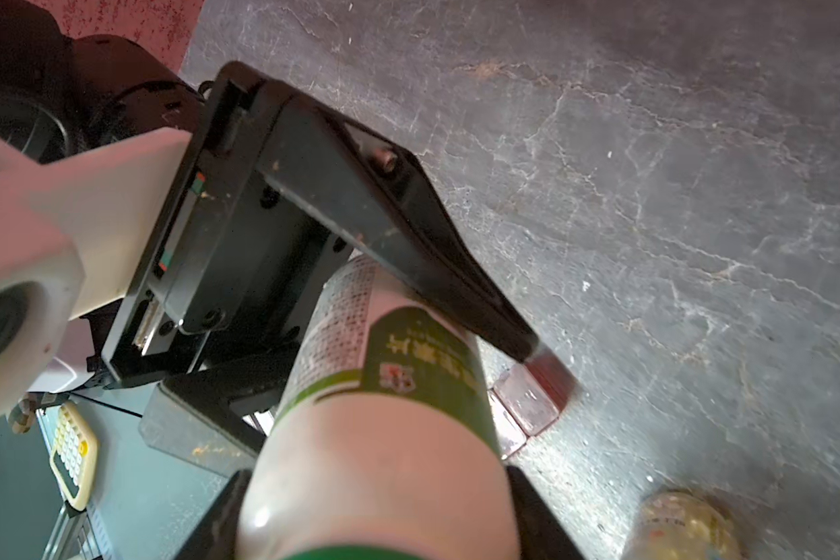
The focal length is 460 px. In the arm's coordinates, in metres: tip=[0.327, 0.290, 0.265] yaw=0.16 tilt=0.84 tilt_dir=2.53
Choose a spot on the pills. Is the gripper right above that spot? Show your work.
Pills: pixel (690, 522)
Going straight down, the gripper lands at: (605, 347)
Error right in the picture ≈ 0.041 m
Error up in the picture ≈ -0.077 m
Picture right, in the arm's axes = (cos(yaw), sin(yaw)) = (cos(0.16), sin(0.16)) = (0.987, 0.159)
Picture up, in the arm's axes = (-sin(yaw), cos(yaw)) = (-0.159, 0.987)
Move = error right × picture right + error up × picture up = 0.041 × (0.987, 0.159) + (-0.077) × (-0.159, 0.987) = (0.053, -0.069) m
New position = tip + move = (0.327, 0.290) + (0.053, -0.069) = (0.380, 0.221) m
Distance to move = √(0.053² + (-0.069)²) = 0.087 m
Lined up (within 0.02 m)? 0.087 ≥ 0.02, so no
